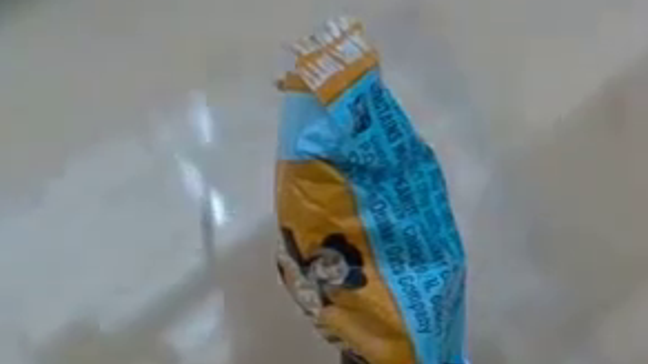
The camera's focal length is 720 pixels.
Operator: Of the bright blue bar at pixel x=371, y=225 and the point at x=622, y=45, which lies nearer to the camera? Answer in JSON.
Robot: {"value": "bright blue bar at pixel x=371, y=225"}
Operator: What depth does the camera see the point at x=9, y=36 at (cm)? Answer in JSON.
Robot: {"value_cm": 18.6}
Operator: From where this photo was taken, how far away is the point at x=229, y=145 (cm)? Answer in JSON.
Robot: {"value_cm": 18.5}
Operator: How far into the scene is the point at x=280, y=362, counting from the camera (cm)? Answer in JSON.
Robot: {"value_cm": 17.7}
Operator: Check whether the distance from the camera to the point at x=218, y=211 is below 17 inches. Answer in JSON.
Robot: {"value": true}
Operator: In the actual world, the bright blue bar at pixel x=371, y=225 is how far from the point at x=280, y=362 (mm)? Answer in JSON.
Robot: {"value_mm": 97}
